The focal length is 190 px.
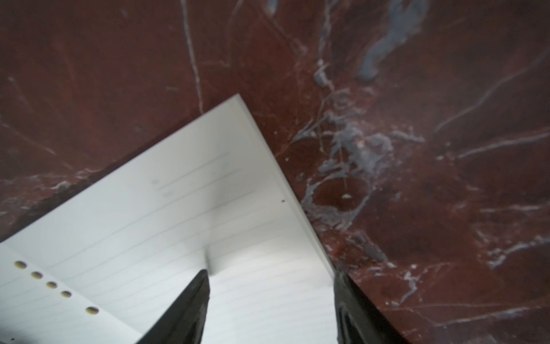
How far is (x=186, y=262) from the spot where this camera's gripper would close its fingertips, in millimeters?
45

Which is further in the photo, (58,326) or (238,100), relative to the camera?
(58,326)

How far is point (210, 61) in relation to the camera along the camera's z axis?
0.058 metres

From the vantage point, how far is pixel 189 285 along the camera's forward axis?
0.082 meters

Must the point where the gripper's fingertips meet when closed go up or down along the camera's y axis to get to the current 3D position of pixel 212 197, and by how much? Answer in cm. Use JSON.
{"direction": "up", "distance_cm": 4.0}

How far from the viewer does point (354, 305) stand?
0.073 metres

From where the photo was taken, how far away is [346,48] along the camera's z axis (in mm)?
54

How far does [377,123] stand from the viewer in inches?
2.48

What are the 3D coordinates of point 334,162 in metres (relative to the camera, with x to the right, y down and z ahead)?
(0.023, -0.002, 0.070)

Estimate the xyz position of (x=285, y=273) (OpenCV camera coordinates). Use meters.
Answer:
(0.008, 0.051, 0.101)

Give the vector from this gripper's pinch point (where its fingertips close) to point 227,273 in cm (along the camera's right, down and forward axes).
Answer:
(-2.4, 0.1, 0.8)

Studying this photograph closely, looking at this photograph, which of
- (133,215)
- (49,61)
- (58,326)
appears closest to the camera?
(49,61)

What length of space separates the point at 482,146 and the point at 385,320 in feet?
0.207

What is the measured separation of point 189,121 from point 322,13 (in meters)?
0.050

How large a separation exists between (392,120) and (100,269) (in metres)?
0.157

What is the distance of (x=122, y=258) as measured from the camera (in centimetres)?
10.2

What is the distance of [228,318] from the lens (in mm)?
125

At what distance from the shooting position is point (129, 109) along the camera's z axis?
0.219ft

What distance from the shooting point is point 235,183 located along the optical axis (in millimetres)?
77

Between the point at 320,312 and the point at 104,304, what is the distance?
0.137m

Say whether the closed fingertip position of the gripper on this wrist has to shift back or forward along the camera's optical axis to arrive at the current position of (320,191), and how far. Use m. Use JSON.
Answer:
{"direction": "back", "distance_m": 0.018}

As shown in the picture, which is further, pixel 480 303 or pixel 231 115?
pixel 480 303

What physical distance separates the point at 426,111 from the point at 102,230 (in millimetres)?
141

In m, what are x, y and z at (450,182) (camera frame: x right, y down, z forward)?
(0.067, 0.005, 0.071)

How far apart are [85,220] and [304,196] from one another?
0.103 m

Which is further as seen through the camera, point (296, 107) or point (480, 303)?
point (480, 303)

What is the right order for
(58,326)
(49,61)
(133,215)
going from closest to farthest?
1. (49,61)
2. (133,215)
3. (58,326)
